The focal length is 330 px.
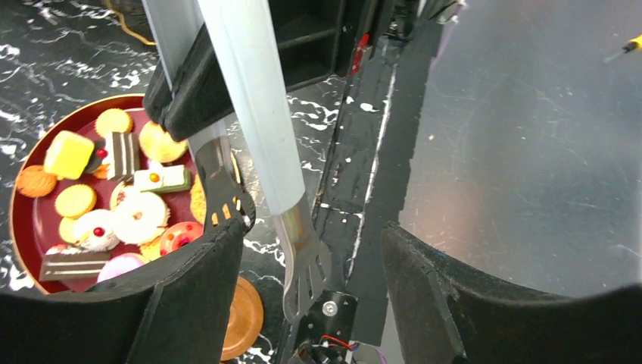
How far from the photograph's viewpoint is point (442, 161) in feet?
1.620

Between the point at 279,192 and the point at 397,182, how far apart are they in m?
0.384

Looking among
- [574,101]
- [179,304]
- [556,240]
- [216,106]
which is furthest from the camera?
[574,101]

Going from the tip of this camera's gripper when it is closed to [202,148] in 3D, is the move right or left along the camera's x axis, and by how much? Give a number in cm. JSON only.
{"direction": "left", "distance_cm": 4.9}

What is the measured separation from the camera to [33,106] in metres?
0.481

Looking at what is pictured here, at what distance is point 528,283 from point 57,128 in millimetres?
703

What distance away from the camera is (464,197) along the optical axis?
19.10 inches

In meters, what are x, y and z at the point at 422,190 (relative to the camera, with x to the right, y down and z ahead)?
(0.159, 0.008, 0.483)

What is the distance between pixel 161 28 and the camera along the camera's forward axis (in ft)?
0.360

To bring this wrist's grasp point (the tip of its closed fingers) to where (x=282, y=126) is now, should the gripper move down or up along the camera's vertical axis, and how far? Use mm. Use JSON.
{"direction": "up", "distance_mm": 37}

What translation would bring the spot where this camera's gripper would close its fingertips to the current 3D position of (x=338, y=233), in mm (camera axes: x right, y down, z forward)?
(35, 51, 318)

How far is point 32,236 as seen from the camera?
43.9 cm

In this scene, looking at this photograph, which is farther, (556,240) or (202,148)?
(556,240)

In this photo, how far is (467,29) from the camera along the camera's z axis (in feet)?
1.780

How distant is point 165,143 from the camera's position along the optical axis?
1.443 ft

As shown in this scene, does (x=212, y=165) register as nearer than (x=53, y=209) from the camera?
Yes

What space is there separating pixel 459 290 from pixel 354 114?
0.455 m

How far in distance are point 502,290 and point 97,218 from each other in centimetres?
47.7

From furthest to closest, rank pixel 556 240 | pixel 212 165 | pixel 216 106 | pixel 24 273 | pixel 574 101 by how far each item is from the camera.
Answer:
1. pixel 574 101
2. pixel 556 240
3. pixel 24 273
4. pixel 212 165
5. pixel 216 106

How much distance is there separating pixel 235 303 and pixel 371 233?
0.682 ft

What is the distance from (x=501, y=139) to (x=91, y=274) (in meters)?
0.617

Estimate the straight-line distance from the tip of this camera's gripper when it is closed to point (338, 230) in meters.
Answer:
0.324

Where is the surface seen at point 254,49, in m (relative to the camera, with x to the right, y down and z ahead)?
(-0.017, -0.037, 0.089)

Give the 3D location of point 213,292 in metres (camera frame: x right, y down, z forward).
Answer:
(-0.034, 0.036, 0.109)

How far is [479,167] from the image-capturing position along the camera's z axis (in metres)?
0.496

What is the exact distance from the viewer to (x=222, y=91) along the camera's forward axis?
129 millimetres
